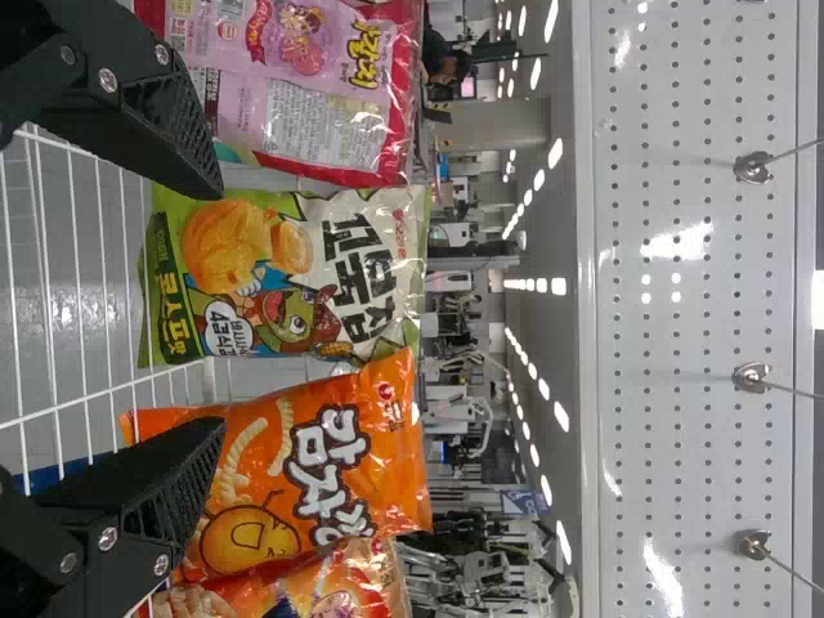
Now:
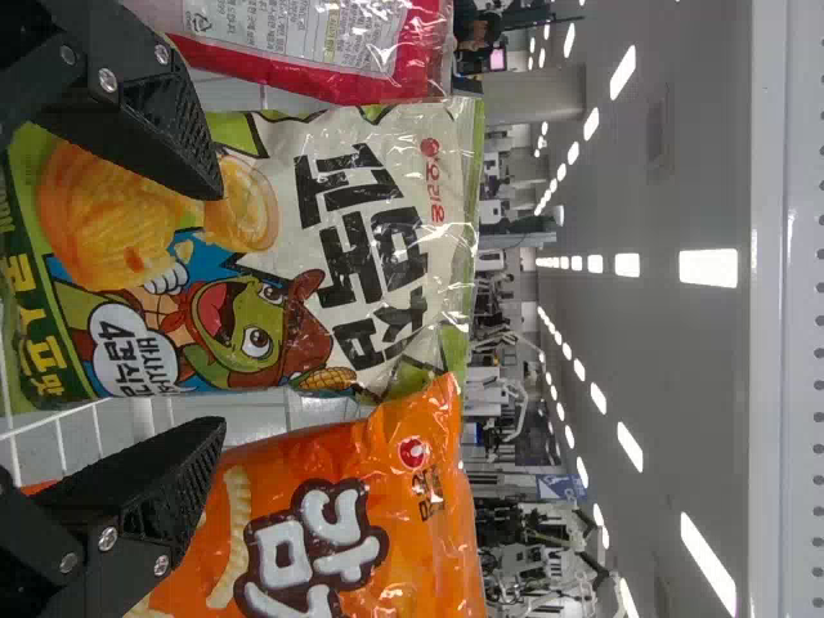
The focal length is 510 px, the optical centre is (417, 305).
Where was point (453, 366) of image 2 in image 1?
[410, 343]
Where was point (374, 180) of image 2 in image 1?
[366, 234]
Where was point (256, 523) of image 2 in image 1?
[297, 426]
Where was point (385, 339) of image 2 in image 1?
[370, 325]
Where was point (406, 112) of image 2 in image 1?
[384, 194]
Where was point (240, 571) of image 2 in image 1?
[286, 454]
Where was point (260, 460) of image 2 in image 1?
[297, 394]
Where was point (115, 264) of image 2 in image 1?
[222, 279]
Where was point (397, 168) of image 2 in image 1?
[379, 227]
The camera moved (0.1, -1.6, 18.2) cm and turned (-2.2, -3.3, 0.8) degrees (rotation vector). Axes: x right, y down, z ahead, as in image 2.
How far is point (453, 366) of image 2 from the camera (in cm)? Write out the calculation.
In image 1: (410, 343)
Lens distortion: small
With the camera's turn undone = (410, 343) rotated by (2.2, 3.3, -0.8) degrees = (440, 323)
Shift in y = 323 − 366 = -43 px
Pixels from centre = 323 − 305 = 18 px
Depth = (focal length × move down − pixels from centre × move ahead) / shift = (510 × (-1.6) − 18 × 18.2) / (-43) = (-816 − 327.6) / (-43) = -1143.6 / (-43) = 26.6 cm
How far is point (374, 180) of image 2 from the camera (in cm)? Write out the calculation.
In image 1: (366, 234)
Lens distortion: small
With the camera's turn undone = (366, 234) rotated by (2.2, 3.3, -0.8) degrees = (394, 215)
Shift in y = 215 − 180 = 35 px
Pixels from centre = 215 − 305 = -90 px
Depth = (focal length × move down − pixels from centre × move ahead) / shift = (510 × (-1.6) − (-90) × 18.2) / 35 = (-816 − (-1638)) / 35 = 822 / 35 = 23.5 cm
